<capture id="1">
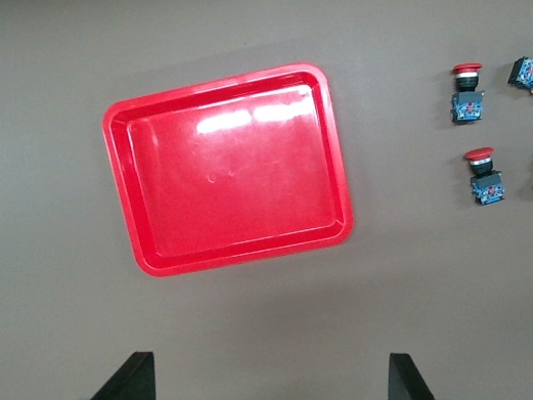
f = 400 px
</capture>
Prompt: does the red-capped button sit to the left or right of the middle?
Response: right

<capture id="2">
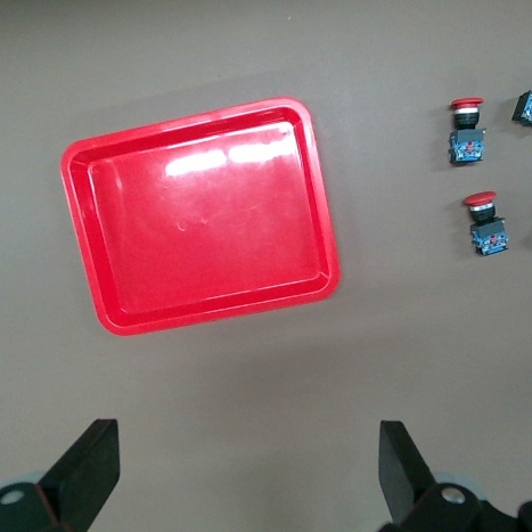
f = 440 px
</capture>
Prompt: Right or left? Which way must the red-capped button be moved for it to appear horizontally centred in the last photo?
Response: left

